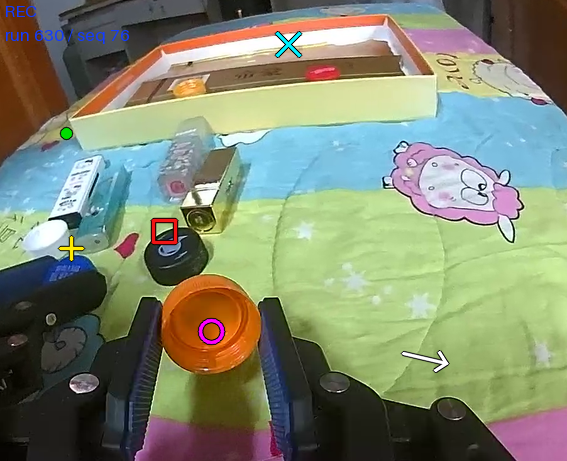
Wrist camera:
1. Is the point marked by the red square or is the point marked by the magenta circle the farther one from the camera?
the point marked by the red square
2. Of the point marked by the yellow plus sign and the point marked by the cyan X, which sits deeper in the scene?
the point marked by the cyan X
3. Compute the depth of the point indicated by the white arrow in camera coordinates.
5.0 inches
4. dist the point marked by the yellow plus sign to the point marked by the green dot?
8.2 inches
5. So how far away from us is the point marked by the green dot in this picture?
13.8 inches
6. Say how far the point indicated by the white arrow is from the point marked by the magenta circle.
3.3 inches
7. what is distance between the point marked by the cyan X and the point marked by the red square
13.7 inches
